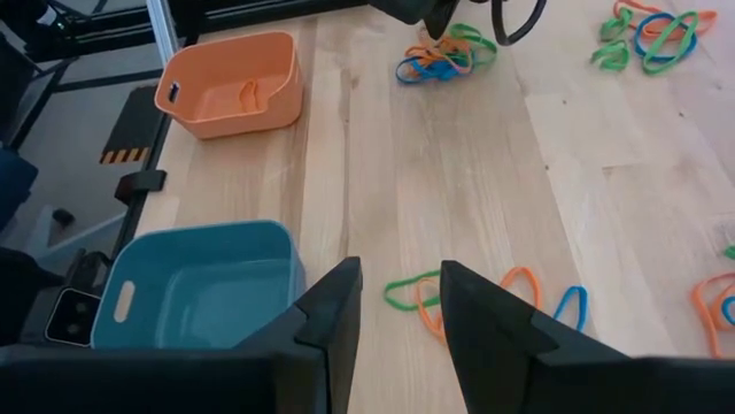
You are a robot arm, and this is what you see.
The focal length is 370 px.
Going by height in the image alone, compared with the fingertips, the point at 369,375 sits lower.
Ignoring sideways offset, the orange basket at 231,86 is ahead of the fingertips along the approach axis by 397 millimetres.
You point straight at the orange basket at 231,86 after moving 185 millimetres left and 37 millimetres up.
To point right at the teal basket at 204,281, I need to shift 163 millimetres left and 127 millimetres down.
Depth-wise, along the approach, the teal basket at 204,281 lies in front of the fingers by 203 millimetres.
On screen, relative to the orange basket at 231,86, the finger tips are lower.
